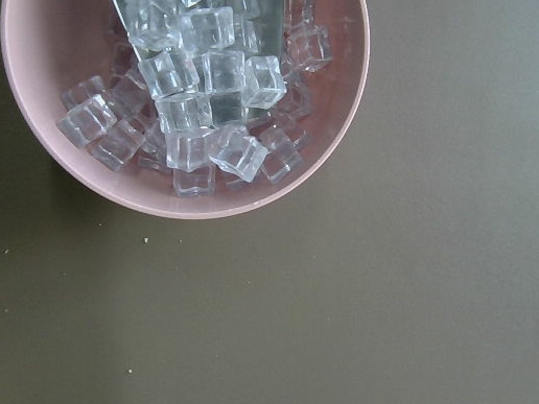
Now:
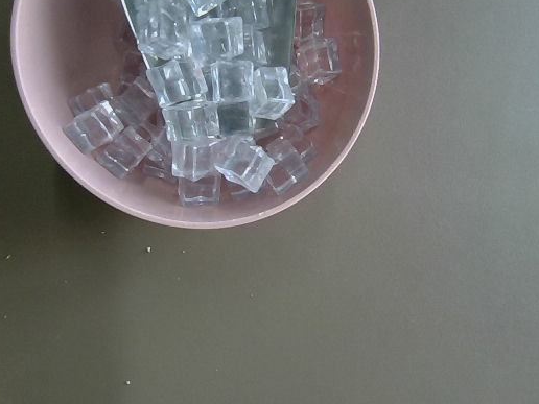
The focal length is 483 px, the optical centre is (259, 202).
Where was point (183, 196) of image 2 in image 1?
[178, 187]
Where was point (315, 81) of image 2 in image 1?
[307, 69]
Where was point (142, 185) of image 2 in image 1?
[137, 177]
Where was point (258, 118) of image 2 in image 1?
[251, 108]
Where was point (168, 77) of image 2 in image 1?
[160, 69]
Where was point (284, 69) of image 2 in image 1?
[275, 58]
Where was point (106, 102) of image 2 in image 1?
[98, 96]
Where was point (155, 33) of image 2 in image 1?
[145, 26]
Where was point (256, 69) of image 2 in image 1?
[247, 59]
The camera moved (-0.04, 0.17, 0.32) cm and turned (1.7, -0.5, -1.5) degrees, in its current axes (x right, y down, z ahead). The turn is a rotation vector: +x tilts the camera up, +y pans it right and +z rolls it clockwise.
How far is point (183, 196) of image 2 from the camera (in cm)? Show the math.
In image 1: (178, 187)
Lens distortion: small
Corrected for the turn = (178, 187) rotated by (-1.7, 0.5, 1.5) degrees = (183, 199)
Shift in y = 199 − 196 = 3 px, too small to triangulate
Estimated depth ≈ 30.5 cm
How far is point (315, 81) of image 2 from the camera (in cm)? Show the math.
In image 1: (307, 69)
Lens distortion: small
Corrected for the turn = (307, 69) rotated by (-1.7, 0.5, 1.5) degrees = (314, 86)
Shift in y = 86 − 81 = 5 px, too small to triangulate
Estimated depth ≈ 32.1 cm
